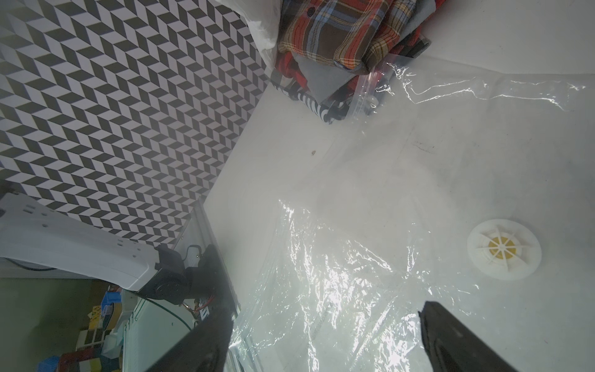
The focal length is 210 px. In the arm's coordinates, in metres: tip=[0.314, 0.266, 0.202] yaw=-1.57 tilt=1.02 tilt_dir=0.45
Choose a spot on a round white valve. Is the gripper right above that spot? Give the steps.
Round white valve: at (504, 249)
Where the gripper would land: (399, 295)
Error right in the picture ≈ 0.102 m
Error up in the picture ≈ 0.041 m
Picture right, in the arm's axes = (cos(yaw), sin(yaw)) = (cos(-1.57), sin(-1.57)) = (0.001, -1.000)
Picture up, in the arm's axes = (-sin(yaw), cos(yaw)) = (1.000, 0.001)
Move = error right * picture right + error up * picture up = 0.102 * (0.001, -1.000) + 0.041 * (1.000, 0.001) = (0.041, -0.102) m
Target = tip + move = (0.314, 0.266) + (0.041, -0.102) = (0.355, 0.164) m
Distance to move = sqrt(0.041^2 + (-0.102)^2) = 0.110 m
Lined up (within 0.02 m)? 0.110 >= 0.02, so no
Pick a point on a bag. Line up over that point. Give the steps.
Bag: at (354, 257)
Where the gripper would land: (399, 295)
Error right in the picture ≈ -0.052 m
Error up in the picture ≈ 0.043 m
Picture right, in the arm's axes = (cos(yaw), sin(yaw)) = (cos(-1.57), sin(-1.57)) = (0.001, -1.000)
Picture up, in the arm's axes = (-sin(yaw), cos(yaw)) = (1.000, 0.001)
Move = error right * picture right + error up * picture up = -0.052 * (0.001, -1.000) + 0.043 * (1.000, 0.001) = (0.043, 0.052) m
Target = tip + move = (0.314, 0.266) + (0.043, 0.052) = (0.357, 0.318) m
Distance to move = sqrt(0.043^2 + 0.052^2) = 0.067 m
Lined up to begin with (within 0.02 m)? 0.067 >= 0.02, so no
